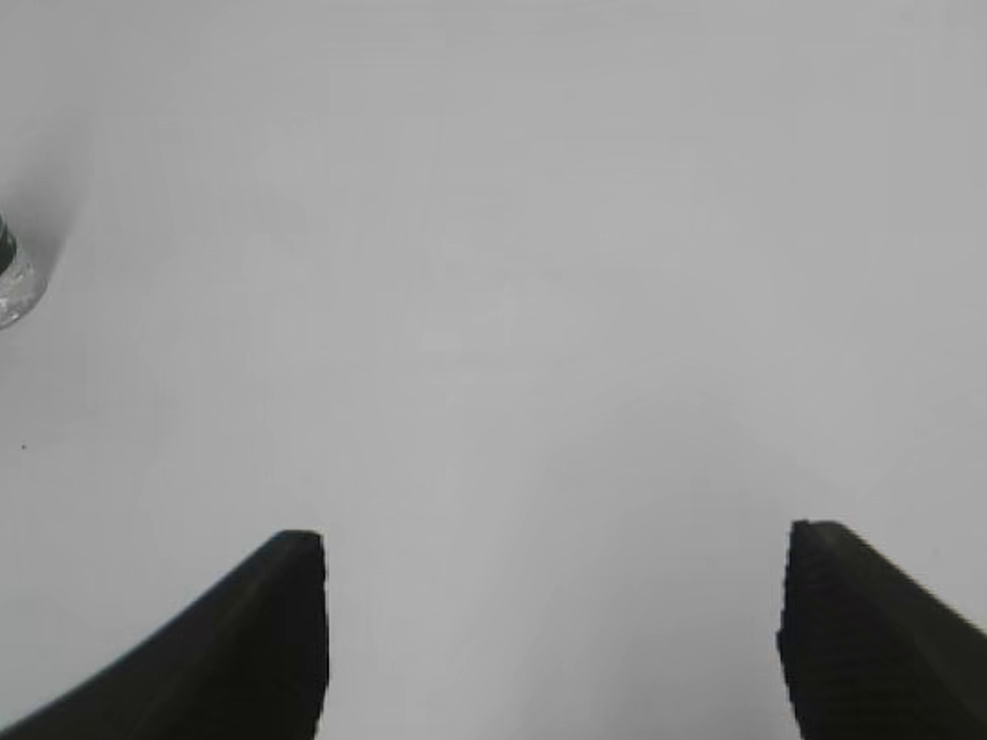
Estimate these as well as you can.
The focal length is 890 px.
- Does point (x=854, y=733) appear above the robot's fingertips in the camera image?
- no
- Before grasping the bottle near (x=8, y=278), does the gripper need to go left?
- yes
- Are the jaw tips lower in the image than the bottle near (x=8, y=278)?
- yes
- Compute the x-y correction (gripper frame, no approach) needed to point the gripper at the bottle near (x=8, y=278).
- left: 256 millimeters, down: 50 millimeters
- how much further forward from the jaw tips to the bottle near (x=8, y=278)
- around 325 millimeters
